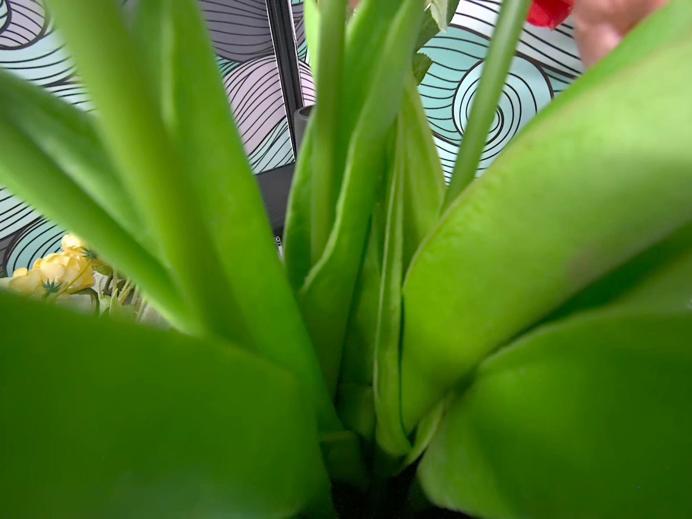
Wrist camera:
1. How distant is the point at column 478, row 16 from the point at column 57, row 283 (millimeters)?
566 millimeters
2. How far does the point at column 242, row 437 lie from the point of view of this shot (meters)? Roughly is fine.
0.05 meters
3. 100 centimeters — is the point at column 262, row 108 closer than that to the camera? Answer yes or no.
Yes
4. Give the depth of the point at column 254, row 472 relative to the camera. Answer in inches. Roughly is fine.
2 inches
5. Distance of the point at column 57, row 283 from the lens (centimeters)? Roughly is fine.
35 centimeters
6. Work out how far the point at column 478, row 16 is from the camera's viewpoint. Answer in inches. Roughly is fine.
14 inches
